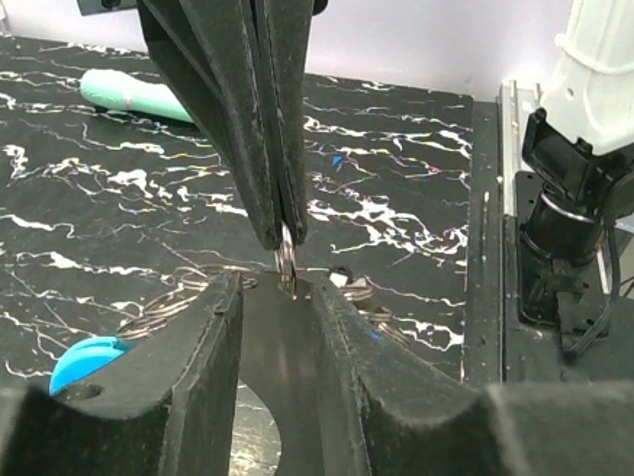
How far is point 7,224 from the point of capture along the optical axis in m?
0.535

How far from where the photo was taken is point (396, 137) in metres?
0.662

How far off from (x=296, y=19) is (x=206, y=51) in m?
0.022

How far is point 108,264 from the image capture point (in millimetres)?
505

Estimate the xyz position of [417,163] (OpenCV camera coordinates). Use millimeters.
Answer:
(109, -82, 627)

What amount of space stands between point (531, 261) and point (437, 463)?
1.679ft

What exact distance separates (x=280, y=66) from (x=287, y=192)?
0.101 ft

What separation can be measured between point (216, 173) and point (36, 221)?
18.6 centimetres

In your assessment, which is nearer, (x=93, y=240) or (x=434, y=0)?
(x=93, y=240)

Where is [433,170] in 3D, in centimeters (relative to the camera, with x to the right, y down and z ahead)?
(12.5, -7.3, 62.0)

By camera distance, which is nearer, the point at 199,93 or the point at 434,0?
the point at 199,93

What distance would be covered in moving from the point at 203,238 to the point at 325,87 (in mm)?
300

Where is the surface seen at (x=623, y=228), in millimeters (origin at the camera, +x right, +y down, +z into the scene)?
(300, -10, 573)

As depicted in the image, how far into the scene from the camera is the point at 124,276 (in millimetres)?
496

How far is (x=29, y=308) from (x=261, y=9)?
1.404ft

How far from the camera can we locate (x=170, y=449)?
62 millimetres

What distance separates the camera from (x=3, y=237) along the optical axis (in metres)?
0.522

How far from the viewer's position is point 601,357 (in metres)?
0.464

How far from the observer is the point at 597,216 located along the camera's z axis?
465 mm

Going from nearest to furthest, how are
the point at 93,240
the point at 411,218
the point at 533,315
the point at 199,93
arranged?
the point at 199,93 → the point at 533,315 → the point at 93,240 → the point at 411,218

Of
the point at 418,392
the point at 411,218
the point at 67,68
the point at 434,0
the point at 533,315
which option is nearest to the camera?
the point at 418,392

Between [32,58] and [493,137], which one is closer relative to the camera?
[493,137]

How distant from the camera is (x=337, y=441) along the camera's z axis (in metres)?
0.093
